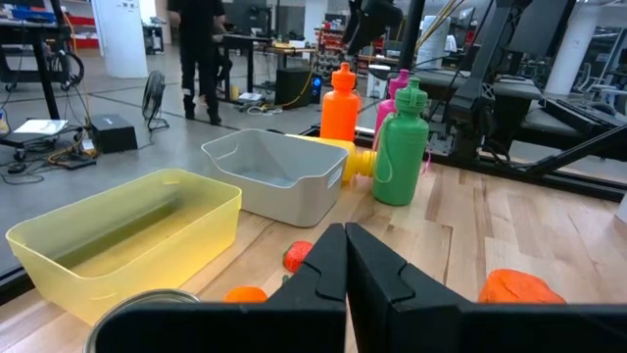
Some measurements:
<question>What distance separates the shallow yellow translucent plastic bin at (122,244) from the green plastic squeeze bottle at (404,133)?
(a) 30.4 in (b) 15.5 in</question>
<answer>b</answer>
<question>Estimate how far from the lens the green plastic squeeze bottle is.
(a) 18.4 in (b) 31.8 in</question>
<answer>a</answer>
<question>Depth of the shallow yellow translucent plastic bin from the viewer?
(a) 8.8 in (b) 14.2 in (c) 23.1 in</question>
<answer>b</answer>
<question>Set the gripper width for the green plastic squeeze bottle: how wide is it?
(a) 5.4 in (b) 2.7 in (c) 10.8 in (d) 21.5 in</question>
<answer>b</answer>
<question>Before I go further, how long is the green plastic squeeze bottle?
(a) 3.5 in (b) 7.6 in</question>
<answer>b</answer>
